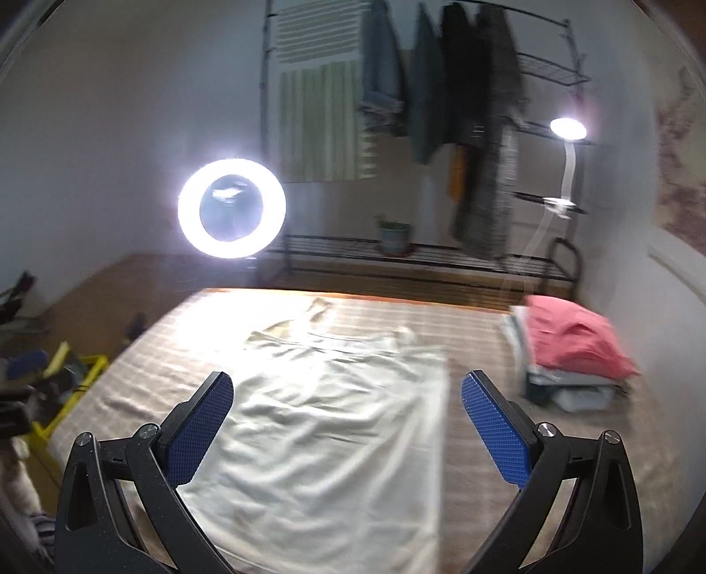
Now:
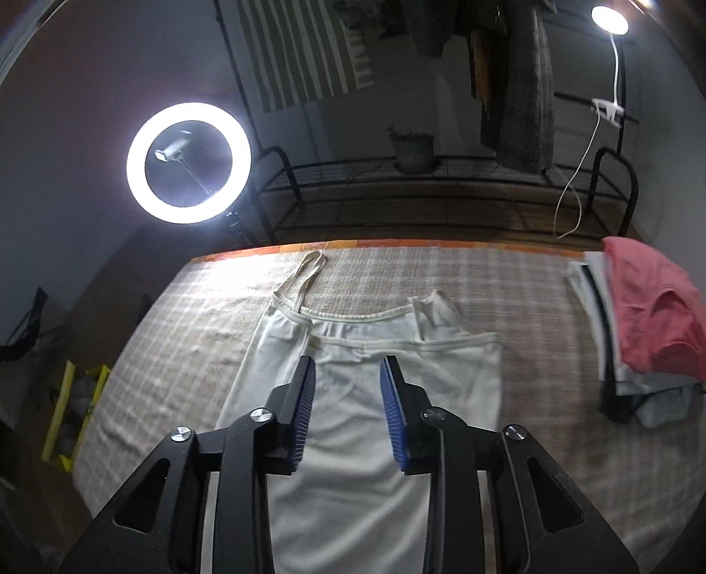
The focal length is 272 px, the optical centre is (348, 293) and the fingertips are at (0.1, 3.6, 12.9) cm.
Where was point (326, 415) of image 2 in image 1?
[331, 389]
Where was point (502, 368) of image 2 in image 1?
[447, 366]
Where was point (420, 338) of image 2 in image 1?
[393, 350]
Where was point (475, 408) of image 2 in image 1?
[429, 387]
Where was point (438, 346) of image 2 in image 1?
[404, 354]
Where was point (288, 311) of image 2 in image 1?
[301, 331]
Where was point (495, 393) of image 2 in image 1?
[442, 378]
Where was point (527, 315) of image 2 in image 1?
[466, 344]
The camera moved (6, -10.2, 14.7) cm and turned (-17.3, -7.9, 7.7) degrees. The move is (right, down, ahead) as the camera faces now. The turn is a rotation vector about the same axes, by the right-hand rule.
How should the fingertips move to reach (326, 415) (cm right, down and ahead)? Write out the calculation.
In image 1: (331, 389)
Lens distortion: small
Without the rotation = (331, 389) rotated by (17.3, 7.9, -7.7) degrees = (376, 302)
Parallax in y = 302 - 415 = -113 px
Pixels from centre = 302 - 293 = 9 px
Depth = (focal length * move down - pixels from centre * move ahead) / parallax = (272 * (-10.2) - 9 * 14.7) / (-113) = (-2774.4 - 132.3) / (-113) = -2906.7 / (-113) = 25.7 cm
Right of the camera ~ -2.2 cm
Down from the camera ~ 12.4 cm
From the fingertips = (right, down, depth) - fingertips = (-2.2, 12.4, 25.7) - (0.1, 3.6, 12.9) = (-2.3, 8.8, 12.8) cm
Would the fingertips close on that exact spot? no
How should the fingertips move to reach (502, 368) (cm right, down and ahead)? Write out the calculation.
In image 1: (447, 366)
Lens distortion: noticeable, but triangulation still works here
Without the rotation = (447, 366) rotated by (17.3, 7.9, -7.7) degrees = (492, 267)
Parallax in y = 267 - 368 = -101 px
Pixels from centre = 267 - 293 = -26 px
Depth = (focal length * move down - pixels from centre * move ahead) / parallax = (272 * (-10.2) - (-26) * 14.7) / (-101) = (-2774.4 - (-382.2)) / (-101) = -2392.2 / (-101) = 23.7 cm
Right of the camera ~ 15.7 cm
Down from the camera ~ 7.6 cm
From the fingertips = (right, down, depth) - fingertips = (15.7, 7.6, 23.7) - (0.1, 3.6, 12.9) = (15.6, 4.0, 10.8) cm
Would the fingertips close on that exact spot? no
